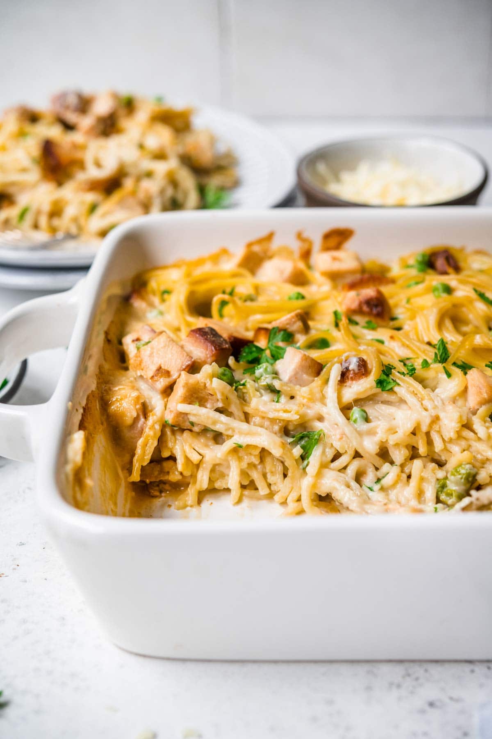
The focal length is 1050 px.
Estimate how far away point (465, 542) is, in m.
0.331
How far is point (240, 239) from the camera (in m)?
0.487
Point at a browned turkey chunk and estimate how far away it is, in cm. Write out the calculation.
Position in the image: (156, 356)
Endpoints: (124, 336), (179, 372)
Size in the image = sqrt((179 - 124)**2 + (372 - 336)**2) = 66 px
True size ~ 2.6 cm
Distance from the camera = focal length * true size / size in the image = 1050 * 2.6 / 66 = 41.4 cm
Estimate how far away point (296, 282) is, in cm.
47.7
